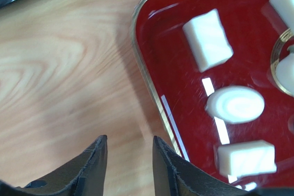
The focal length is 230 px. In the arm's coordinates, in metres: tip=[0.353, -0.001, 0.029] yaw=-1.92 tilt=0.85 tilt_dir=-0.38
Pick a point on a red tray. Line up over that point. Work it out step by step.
Red tray: at (176, 81)
Spot straight below the gripper: (129, 139)
Offset right in the picture ≈ 0.035 m
Offset up in the picture ≈ 0.042 m
Picture right, in the arm's axes = (cos(yaw), sin(yaw)) = (cos(-1.92), sin(-1.92)) = (-0.342, -0.940)
Picture up, in the arm's axes = (-sin(yaw), cos(yaw)) = (0.940, -0.342)
Move = offset right * picture right + offset up * picture up = 0.035 * (-0.342, -0.940) + 0.042 * (0.940, -0.342) = (0.028, -0.047) m
Target = tip + move = (0.353, -0.001) + (0.028, -0.047) = (0.381, -0.048) m
Distance to move = sqrt(0.028^2 + (-0.047)^2) = 0.055 m
Lined up before the move (within 0.02 m)? 0.055 >= 0.02, so no
